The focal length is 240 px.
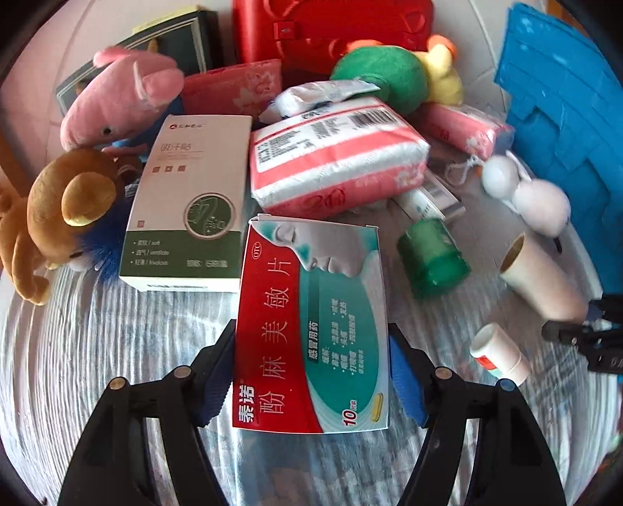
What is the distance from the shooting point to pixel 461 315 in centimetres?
14.5

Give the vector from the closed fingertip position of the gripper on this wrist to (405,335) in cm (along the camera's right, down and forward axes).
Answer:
(6.0, 1.1, 0.8)

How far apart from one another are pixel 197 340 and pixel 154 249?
6.4 cm

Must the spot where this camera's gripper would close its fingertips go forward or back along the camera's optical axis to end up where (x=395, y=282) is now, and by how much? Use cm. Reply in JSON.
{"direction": "forward", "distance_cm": 2.7}

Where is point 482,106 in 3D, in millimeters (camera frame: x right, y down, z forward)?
(451, -414, 404)

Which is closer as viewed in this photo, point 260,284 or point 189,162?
point 260,284

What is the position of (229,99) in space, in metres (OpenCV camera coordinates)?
(-0.089, -0.180, 0.208)

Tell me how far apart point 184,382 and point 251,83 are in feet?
0.897

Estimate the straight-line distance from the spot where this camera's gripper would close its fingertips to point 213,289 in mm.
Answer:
65

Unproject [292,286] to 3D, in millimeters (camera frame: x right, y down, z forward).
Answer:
(-8, 11, 111)

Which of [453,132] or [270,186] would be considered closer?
[270,186]

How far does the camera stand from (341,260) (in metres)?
0.121

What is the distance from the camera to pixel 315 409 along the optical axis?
0.086 metres

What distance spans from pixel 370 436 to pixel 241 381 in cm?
8.1

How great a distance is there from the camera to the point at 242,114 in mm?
223

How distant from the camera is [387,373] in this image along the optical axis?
3.75 inches

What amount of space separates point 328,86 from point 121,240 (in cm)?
21.6

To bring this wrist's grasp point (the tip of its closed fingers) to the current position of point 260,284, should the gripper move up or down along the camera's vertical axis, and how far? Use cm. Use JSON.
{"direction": "up", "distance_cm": 2.5}

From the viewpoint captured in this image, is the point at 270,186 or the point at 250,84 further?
the point at 250,84

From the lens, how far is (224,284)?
0.138 metres

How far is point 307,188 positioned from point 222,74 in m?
0.189

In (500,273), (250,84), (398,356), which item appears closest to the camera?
(398,356)

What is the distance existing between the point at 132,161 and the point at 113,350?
0.176 metres

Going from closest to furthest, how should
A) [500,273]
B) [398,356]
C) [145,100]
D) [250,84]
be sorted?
[398,356]
[145,100]
[500,273]
[250,84]

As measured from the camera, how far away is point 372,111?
148 mm

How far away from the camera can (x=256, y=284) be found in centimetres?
11.0

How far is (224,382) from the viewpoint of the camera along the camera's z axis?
0.082 m
